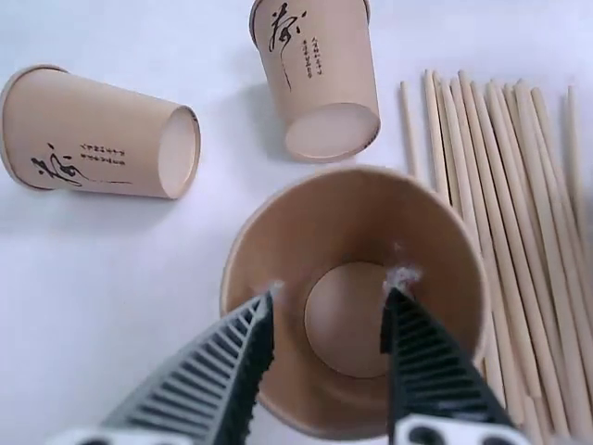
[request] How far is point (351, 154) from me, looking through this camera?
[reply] 24.4 centimeters.
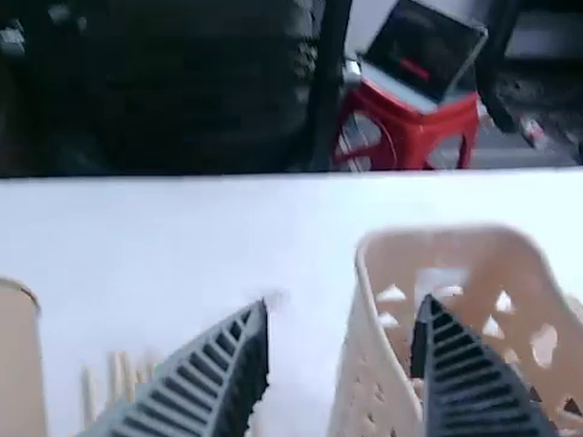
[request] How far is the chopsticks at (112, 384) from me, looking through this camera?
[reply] 32.4 centimeters.
